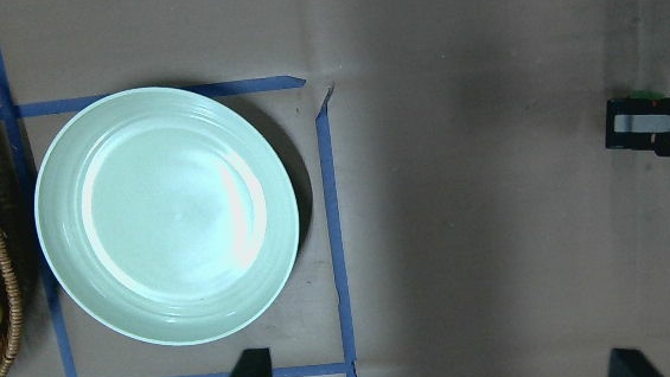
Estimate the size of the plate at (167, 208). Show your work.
True size ≈ 19.2 cm
Edges: (36, 216), (297, 216)
Apparent size = 297 - 36 = 261 px
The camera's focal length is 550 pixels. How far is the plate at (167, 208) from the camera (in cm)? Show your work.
Depth = focal length · true size / apparent size = 550 · 19.2 / 261 = 40.5 cm
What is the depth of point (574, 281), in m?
0.438
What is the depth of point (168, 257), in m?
0.434
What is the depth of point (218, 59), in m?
0.407
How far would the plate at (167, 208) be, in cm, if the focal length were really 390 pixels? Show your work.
Depth = focal length · true size / apparent size = 390 · 19.2 / 261 = 28.7 cm
